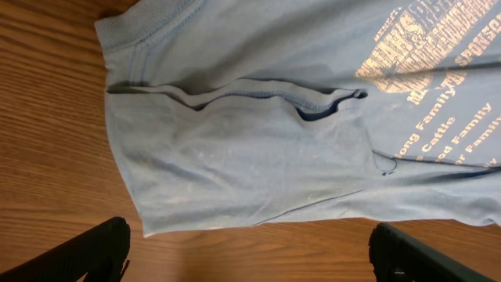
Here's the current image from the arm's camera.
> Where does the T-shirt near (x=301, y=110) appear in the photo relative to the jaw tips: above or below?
above
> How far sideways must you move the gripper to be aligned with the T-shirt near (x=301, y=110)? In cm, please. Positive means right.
3.8
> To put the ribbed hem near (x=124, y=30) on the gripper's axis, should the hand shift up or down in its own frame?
up
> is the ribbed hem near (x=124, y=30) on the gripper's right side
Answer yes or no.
no
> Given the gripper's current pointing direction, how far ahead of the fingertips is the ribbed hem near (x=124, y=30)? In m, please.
0.097
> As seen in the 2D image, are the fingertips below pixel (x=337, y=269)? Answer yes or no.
no
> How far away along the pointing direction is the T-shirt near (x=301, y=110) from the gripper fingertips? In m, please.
0.114
